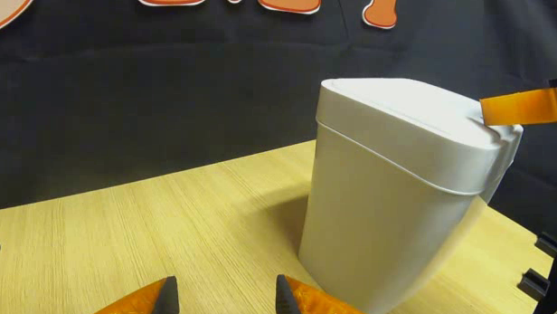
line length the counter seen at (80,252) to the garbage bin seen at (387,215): 43 cm
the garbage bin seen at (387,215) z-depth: 25 cm
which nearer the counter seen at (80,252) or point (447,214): point (447,214)
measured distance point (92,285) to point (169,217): 19 cm
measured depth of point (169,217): 47 cm
